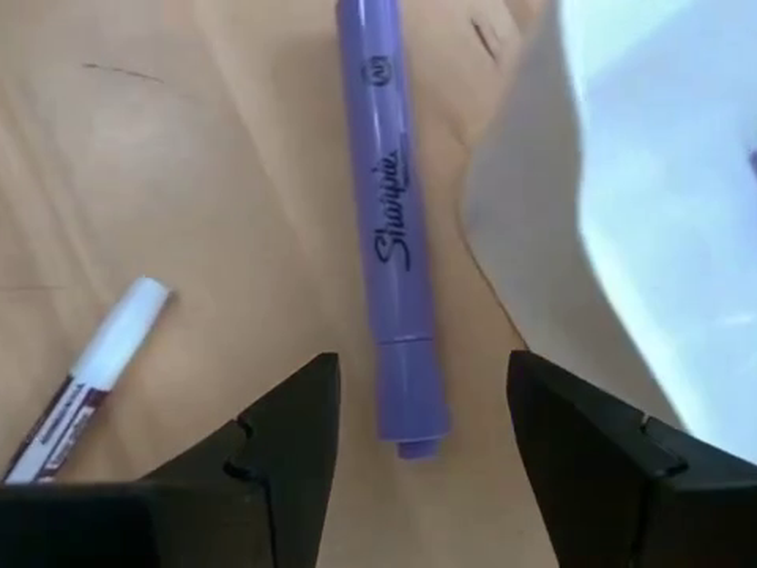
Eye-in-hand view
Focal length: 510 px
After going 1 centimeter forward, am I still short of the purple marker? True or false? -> true
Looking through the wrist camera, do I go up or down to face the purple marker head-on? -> up
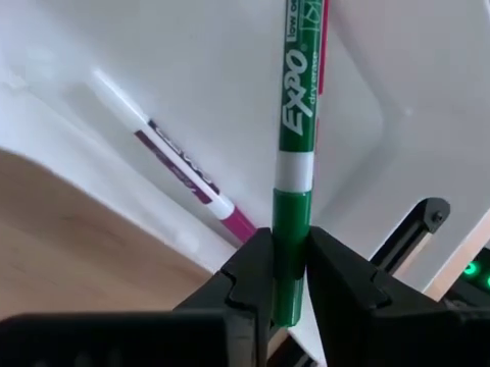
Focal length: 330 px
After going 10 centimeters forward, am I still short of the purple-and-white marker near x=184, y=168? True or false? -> false
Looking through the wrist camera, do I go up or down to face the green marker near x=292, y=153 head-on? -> up
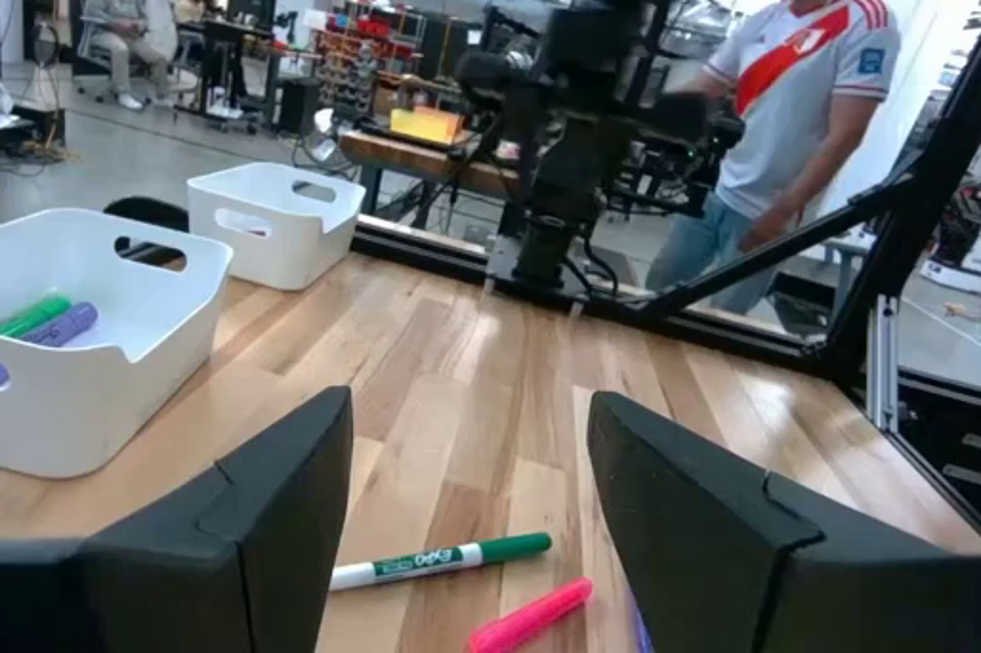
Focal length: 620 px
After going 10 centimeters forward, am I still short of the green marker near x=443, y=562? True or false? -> true
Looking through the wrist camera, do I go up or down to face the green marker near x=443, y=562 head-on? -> down
